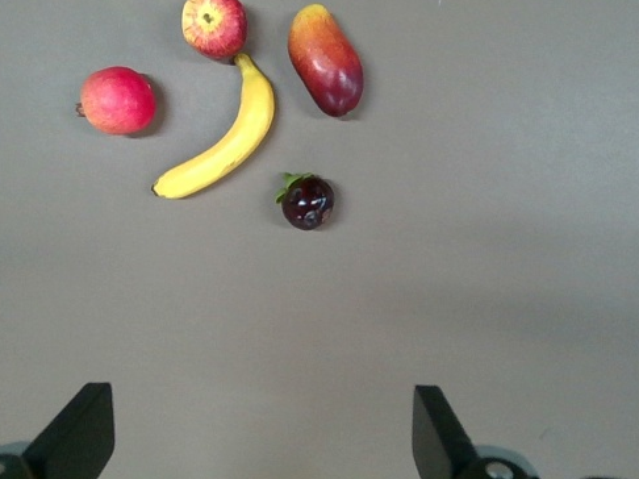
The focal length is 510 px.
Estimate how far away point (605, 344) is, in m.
0.60
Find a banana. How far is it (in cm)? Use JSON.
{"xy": [225, 149], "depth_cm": 56.9}
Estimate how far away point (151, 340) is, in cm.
64.6
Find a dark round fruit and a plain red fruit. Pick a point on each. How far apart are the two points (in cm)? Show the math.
Dark round fruit: pixel (305, 200), depth ≈ 55.6 cm
Plain red fruit: pixel (118, 101), depth ≈ 54.8 cm
Gap across the image ≈ 22.8 cm
Depth gap = 55.6 − 54.8 = 0.8 cm
Straight-line distance = √(gap across the image² + depth gap²) = √(22.8² + 0.8²) = 22.8 cm
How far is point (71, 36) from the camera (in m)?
0.60
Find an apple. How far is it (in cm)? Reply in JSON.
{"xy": [213, 23], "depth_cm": 52.9}
